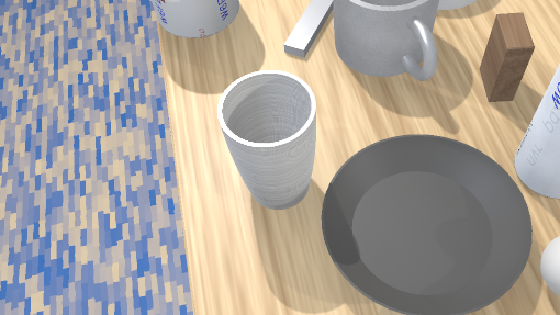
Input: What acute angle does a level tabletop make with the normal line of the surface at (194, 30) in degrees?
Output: 0
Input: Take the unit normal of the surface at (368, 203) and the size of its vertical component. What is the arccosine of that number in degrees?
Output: 0
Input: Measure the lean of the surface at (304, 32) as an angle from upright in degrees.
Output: 90
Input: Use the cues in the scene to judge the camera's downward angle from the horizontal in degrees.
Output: 55
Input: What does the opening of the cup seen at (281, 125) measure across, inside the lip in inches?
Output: 2.1
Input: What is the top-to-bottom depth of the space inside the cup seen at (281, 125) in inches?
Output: 3.2
